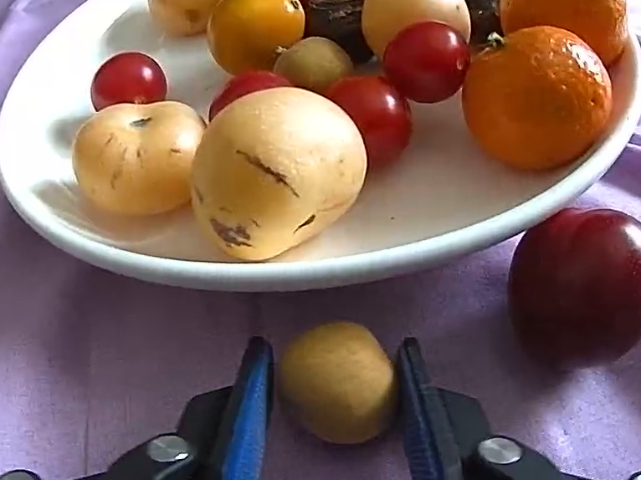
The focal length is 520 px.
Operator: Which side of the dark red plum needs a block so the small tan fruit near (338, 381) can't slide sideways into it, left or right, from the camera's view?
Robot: left
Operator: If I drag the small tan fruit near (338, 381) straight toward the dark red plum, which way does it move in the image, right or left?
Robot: right
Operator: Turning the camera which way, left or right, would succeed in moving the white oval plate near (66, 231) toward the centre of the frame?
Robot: left
